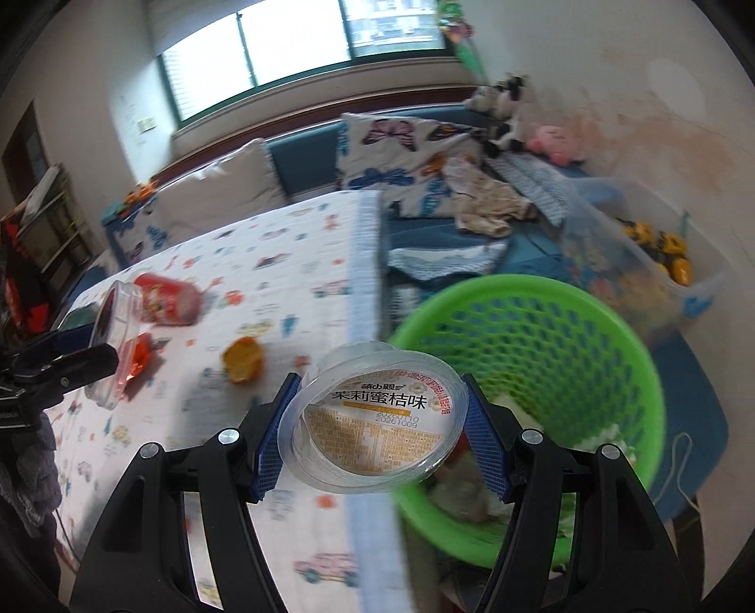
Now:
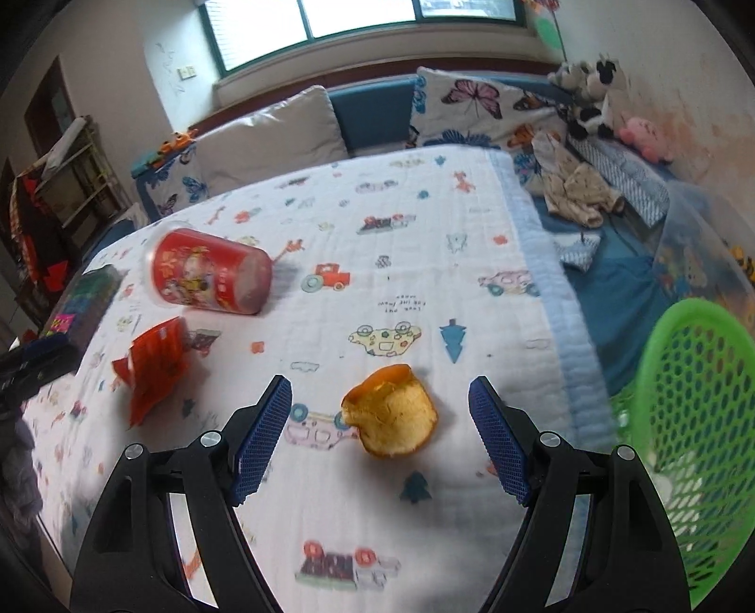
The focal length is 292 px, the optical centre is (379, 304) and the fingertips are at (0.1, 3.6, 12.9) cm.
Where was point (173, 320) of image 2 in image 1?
[144, 334]
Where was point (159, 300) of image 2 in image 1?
[135, 321]
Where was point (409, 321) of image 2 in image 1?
[268, 318]
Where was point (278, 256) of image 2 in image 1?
[207, 288]
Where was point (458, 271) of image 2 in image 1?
[305, 286]
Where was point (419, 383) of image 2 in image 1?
[262, 349]
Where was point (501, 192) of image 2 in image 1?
[355, 225]
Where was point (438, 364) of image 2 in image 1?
[276, 339]
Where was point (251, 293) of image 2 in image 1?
[188, 312]
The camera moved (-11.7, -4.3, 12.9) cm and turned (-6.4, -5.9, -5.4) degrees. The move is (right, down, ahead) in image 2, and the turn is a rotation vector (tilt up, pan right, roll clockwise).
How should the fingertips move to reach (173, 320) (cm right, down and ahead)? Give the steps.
Same point in image 1: (144, 334)
Lens distortion: noticeable, but triangulation still works here
With the camera's turn undone = (144, 334) rotated by (6.4, 5.9, 5.4) degrees = (190, 281)
Disparity in y = 281 − 320 = -39 px
Pixels from centre = 281 − 304 = -23 px
Depth = (focal length × move down − pixels from centre × move ahead) / disparity = (292 × (-4.3) − (-23) × 12.9) / (-39) = (-1255.6 − (-296.7)) / (-39) = -958.9 / (-39) = 24.6 cm
Right of the camera ≈ -21.3 cm
Down from the camera ≈ 1.7 cm
Offset = (right, down, depth) − fingertips = (-21.3, 1.7, 24.6) − (0.1, 3.6, 12.9) = (-21.4, -1.9, 11.7) cm
Would closing now pinch that exact spot? no
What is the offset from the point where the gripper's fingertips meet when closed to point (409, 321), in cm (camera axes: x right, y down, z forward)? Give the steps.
Same point in image 1: (268, 318)
Lens distortion: too large to triangulate
Depth by eye ≈ 20.5 cm
Right of the camera = (x − centre x) × depth / focal length = (409 − 379) × 20.5 / 292 = 2.1 cm
Down from the camera = (y − centre y) × depth / focal length = (321 − 304) × 20.5 / 292 = 1.2 cm
Offset = (right, down, depth) − fingertips = (2.1, 1.2, 20.5) − (0.1, 3.6, 12.9) = (2.0, -2.4, 7.6) cm
Would closing now pinch that exact spot? no
